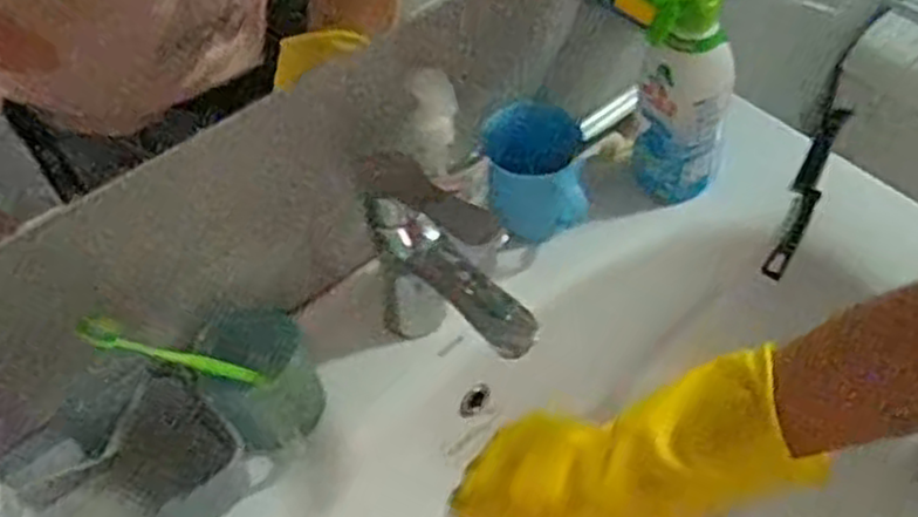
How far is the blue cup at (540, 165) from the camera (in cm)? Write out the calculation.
Endpoints: (533, 100), (533, 247)
True size ≈ 12.4 cm
Size in the image = 247 - 100 = 147 px
Focal length ≈ 880 px
Distance from the camera = focal length * true size / size in the image = 880 * 12.4 / 147 = 74.2 cm
